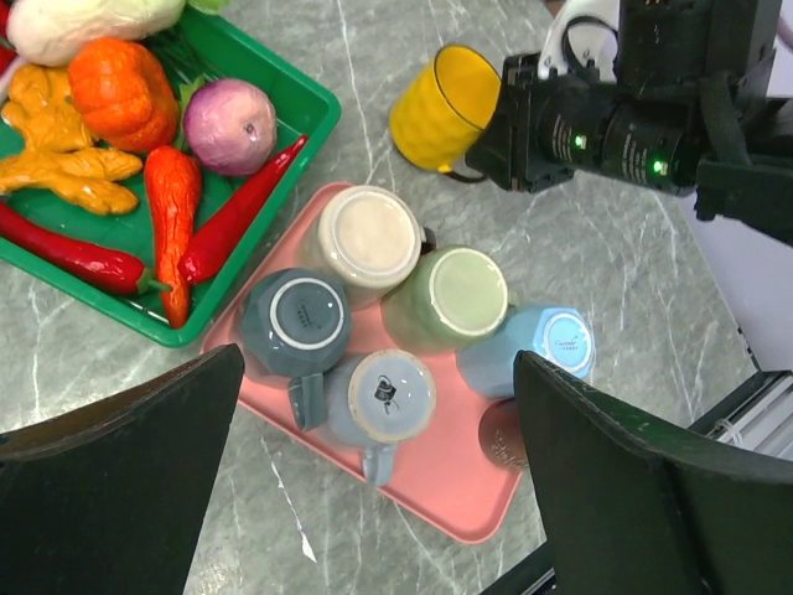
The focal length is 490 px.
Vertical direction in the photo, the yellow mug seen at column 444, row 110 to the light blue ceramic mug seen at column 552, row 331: down.
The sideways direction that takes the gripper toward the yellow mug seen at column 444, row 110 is right.
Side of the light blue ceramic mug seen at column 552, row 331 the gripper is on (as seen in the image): left
